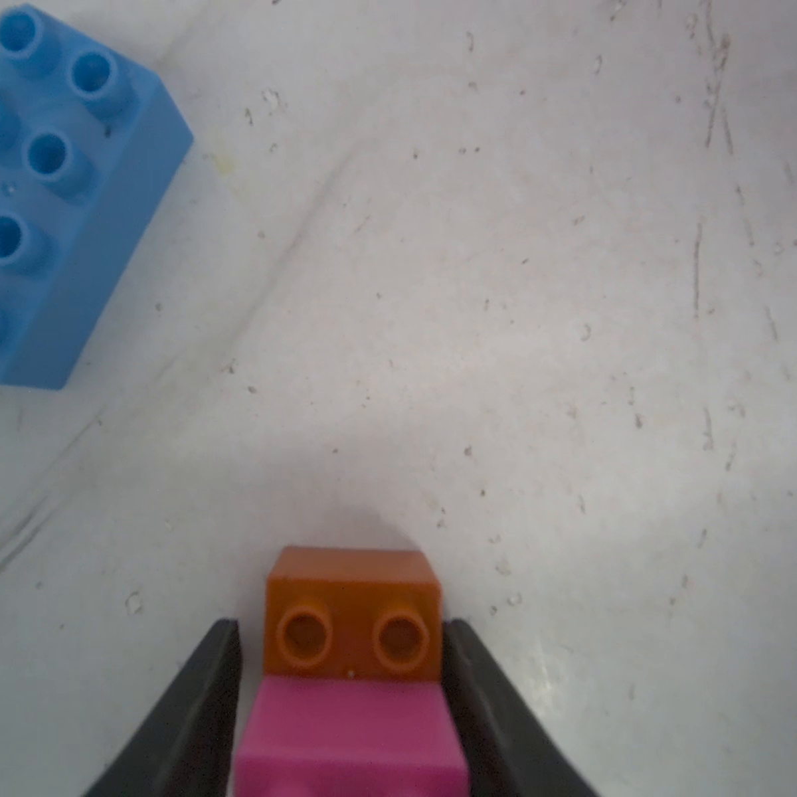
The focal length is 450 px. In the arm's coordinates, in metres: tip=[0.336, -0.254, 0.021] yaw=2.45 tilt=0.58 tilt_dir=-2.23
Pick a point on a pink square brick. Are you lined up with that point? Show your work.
Pink square brick: pixel (336, 737)
Spot straight below the gripper: (347, 646)
Offset right in the image ≈ -0.001 m
Offset up in the image ≈ 0.000 m
Image right, in the arm's axes = (cos(yaw), sin(yaw)) = (cos(2.45), sin(2.45)) = (-0.770, 0.638)
Image up, in the arm's axes = (-sin(yaw), cos(yaw)) = (-0.638, -0.770)
Move = offset right · image right + offset up · image up = -0.001 · (-0.770, 0.638) + 0.000 · (-0.638, -0.770) = (0.001, -0.001) m
Target = tip + move = (0.336, -0.254) + (0.001, -0.001) = (0.337, -0.255) m
Length of the move = √(0.001² + (-0.001)²) = 0.001 m
Lined up (within 0.02 m)? 0.001 < 0.02, so yes
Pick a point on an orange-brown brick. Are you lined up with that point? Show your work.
Orange-brown brick: pixel (353, 604)
Spot straight below the gripper: (347, 646)
Offset right in the image ≈ 0.001 m
Offset up in the image ≈ 0.014 m
Image right, in the arm's axes = (cos(yaw), sin(yaw)) = (cos(2.45), sin(2.45)) = (-0.770, 0.638)
Image up, in the arm's axes = (-sin(yaw), cos(yaw)) = (-0.638, -0.770)
Move = offset right · image right + offset up · image up = 0.001 · (-0.770, 0.638) + 0.014 · (-0.638, -0.770) = (-0.010, -0.010) m
Target = tip + move = (0.336, -0.254) + (-0.010, -0.010) = (0.326, -0.264) m
Length of the move = √((-0.010)² + (-0.010)²) = 0.014 m
Lined up (within 0.02 m)? 0.014 < 0.02, so yes
